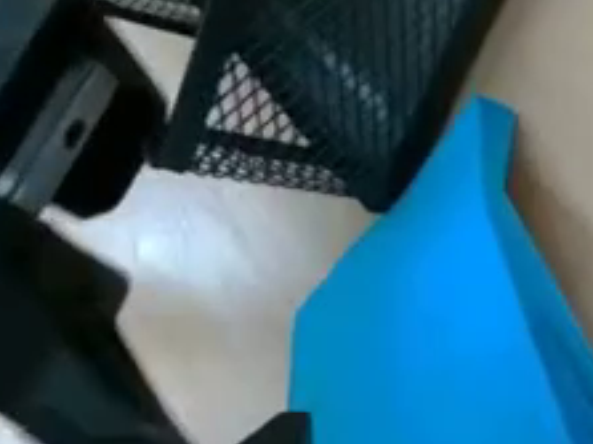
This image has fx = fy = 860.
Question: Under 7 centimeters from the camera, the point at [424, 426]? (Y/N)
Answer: N

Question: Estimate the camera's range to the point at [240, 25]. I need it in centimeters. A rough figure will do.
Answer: 15 centimeters

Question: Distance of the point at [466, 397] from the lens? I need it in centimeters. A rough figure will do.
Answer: 14 centimeters

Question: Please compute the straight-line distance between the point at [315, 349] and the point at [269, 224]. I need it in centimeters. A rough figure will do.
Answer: 5 centimeters

